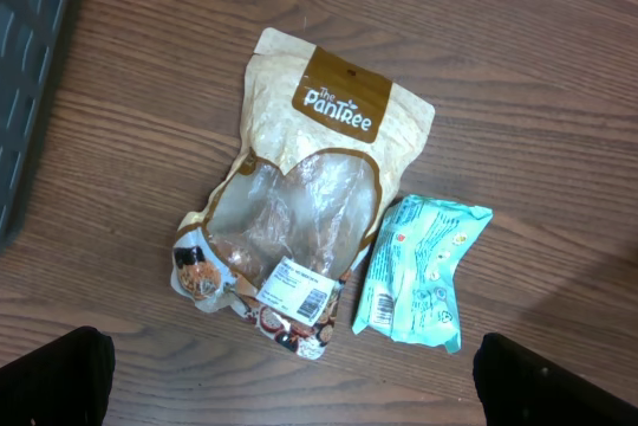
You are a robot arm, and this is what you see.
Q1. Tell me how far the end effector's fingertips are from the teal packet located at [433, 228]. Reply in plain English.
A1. Distance is 21.9 centimeters.

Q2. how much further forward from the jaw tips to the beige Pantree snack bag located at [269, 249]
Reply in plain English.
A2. 16.6 centimeters.

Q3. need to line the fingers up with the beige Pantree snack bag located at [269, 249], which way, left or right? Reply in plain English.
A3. Looks like left.

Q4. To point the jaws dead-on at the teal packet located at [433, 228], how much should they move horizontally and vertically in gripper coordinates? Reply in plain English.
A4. The alignment correction needed for the teal packet located at [433, 228] in the end effector's frame is 10.6 centimeters to the right and 6.3 centimeters down.

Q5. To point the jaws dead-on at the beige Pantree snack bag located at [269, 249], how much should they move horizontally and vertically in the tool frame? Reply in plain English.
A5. You'd move 1.4 centimeters to the left and 7.2 centimeters down.

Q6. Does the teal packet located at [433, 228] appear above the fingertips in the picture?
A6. Yes.

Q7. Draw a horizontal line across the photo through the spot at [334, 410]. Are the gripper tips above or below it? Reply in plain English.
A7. In the photo, the gripper tips are above the spot at [334, 410].

